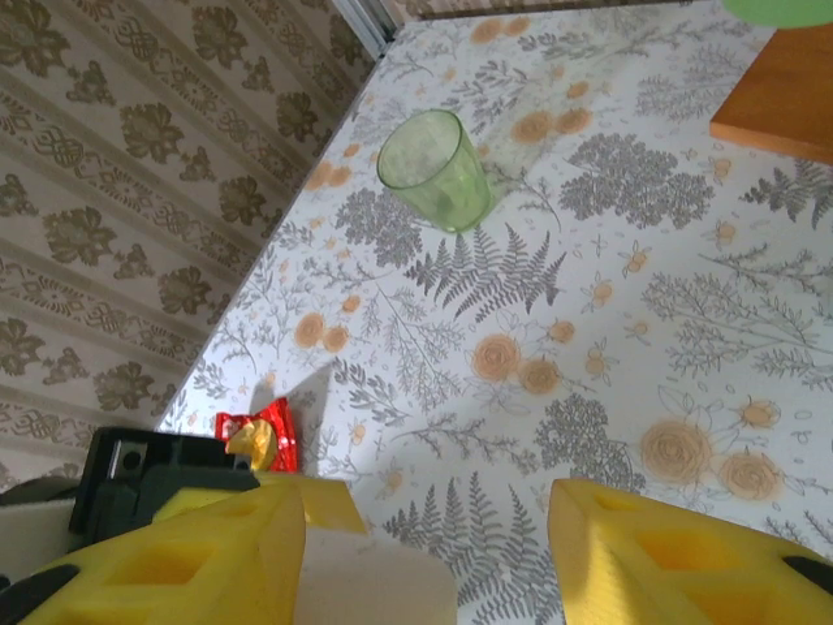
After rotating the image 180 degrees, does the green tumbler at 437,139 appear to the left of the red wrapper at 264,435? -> yes
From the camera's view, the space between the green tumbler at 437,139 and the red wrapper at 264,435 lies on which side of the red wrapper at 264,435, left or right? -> right
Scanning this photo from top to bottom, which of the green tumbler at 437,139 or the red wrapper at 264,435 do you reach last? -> the red wrapper
